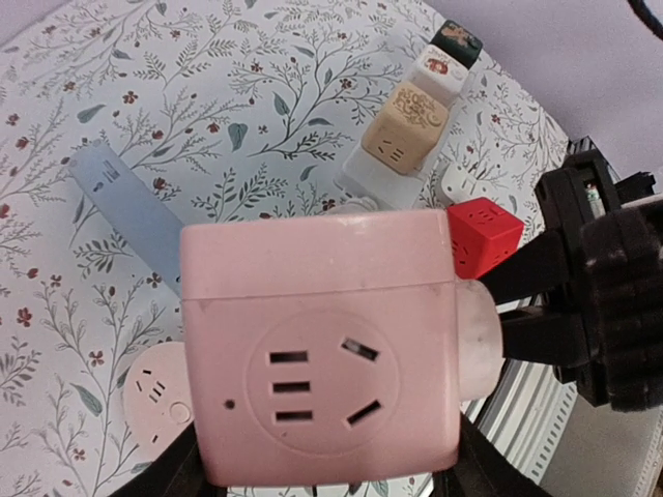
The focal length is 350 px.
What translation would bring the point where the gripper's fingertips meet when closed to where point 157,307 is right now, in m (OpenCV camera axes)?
(-0.139, -0.001, 0.170)

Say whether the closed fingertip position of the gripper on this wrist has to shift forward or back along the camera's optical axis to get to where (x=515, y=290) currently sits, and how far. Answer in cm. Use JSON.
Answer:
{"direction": "forward", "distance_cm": 2.2}

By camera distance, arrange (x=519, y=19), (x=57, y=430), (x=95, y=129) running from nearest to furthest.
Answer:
(x=57, y=430)
(x=95, y=129)
(x=519, y=19)

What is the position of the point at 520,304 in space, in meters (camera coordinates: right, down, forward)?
(0.219, 0.070, 0.360)

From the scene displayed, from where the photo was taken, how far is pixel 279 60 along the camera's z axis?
37.0cm

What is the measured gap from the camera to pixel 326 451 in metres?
0.06

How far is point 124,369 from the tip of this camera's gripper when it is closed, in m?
0.23

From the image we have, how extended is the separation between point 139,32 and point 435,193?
39.9cm

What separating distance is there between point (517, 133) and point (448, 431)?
52.1 cm

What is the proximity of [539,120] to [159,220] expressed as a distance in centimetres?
58.0

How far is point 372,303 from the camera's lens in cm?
6.9

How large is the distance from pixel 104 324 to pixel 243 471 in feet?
0.81

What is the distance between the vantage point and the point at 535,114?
50.3 cm

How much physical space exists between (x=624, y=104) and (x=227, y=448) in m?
0.75

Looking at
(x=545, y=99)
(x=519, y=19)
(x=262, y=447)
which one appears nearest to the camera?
(x=262, y=447)

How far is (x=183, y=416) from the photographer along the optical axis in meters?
0.23

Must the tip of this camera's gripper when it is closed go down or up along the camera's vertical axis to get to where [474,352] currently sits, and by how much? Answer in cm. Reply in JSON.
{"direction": "up", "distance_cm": 2.4}

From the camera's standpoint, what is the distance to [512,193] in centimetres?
42.1

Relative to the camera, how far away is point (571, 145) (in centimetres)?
54.3

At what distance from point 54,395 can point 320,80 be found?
1.363 feet

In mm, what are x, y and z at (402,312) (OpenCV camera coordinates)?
(15, 14, 69)

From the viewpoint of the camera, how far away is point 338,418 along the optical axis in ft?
0.21

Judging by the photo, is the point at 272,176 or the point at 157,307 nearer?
the point at 157,307

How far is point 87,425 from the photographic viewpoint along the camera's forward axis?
0.703ft

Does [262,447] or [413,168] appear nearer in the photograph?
[262,447]

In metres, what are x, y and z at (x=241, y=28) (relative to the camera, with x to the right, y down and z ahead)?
(-0.107, -0.264, 0.371)

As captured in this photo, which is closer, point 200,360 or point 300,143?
point 200,360
